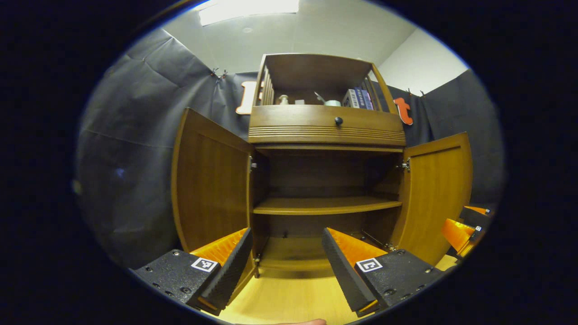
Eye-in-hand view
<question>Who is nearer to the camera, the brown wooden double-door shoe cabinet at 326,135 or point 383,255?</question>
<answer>point 383,255</answer>
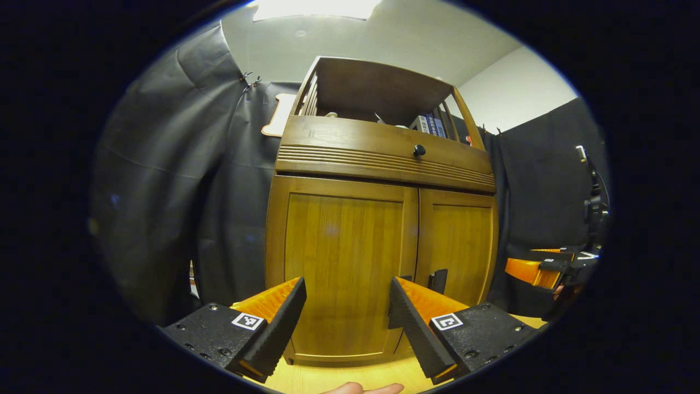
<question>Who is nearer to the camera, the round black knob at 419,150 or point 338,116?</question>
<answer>round black knob at 419,150</answer>
